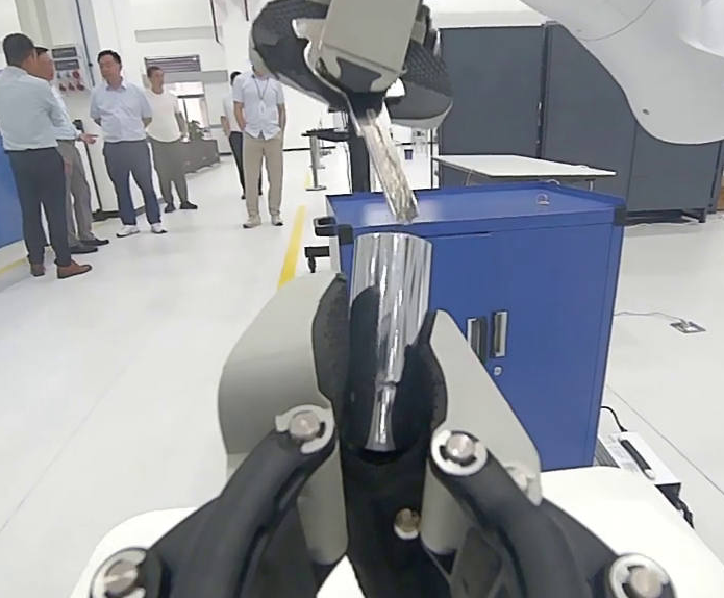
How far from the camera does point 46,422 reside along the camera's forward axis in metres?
1.889

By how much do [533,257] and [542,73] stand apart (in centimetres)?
326.3

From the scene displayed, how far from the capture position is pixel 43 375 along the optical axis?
89.66 inches

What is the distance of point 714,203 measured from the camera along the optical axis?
4378mm

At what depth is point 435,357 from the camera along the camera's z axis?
113 millimetres

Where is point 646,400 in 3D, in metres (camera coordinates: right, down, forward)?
(1.080, 0.384, 1.814)

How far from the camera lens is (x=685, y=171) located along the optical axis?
13.629 feet

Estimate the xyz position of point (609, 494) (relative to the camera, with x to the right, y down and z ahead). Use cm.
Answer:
(27.1, 21.3, 51.8)

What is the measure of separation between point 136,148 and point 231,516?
198.13 inches

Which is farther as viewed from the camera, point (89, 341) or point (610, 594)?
point (89, 341)

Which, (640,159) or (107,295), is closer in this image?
(107,295)

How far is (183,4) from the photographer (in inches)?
257.31

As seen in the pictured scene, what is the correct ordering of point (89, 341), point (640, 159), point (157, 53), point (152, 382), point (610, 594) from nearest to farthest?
point (610, 594)
point (152, 382)
point (89, 341)
point (640, 159)
point (157, 53)

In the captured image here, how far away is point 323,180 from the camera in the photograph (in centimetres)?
633.8

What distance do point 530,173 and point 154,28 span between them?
249.40 inches

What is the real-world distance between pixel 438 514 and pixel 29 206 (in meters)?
4.385

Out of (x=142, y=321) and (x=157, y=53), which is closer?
(x=142, y=321)

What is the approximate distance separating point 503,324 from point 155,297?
8.763 feet

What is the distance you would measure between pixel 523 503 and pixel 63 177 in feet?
14.283

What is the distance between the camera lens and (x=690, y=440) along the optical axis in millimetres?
1573

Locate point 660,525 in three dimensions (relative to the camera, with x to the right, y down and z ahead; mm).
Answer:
(301, 227, 469)

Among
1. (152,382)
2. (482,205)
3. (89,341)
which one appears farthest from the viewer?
(89,341)

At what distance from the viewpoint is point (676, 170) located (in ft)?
13.583
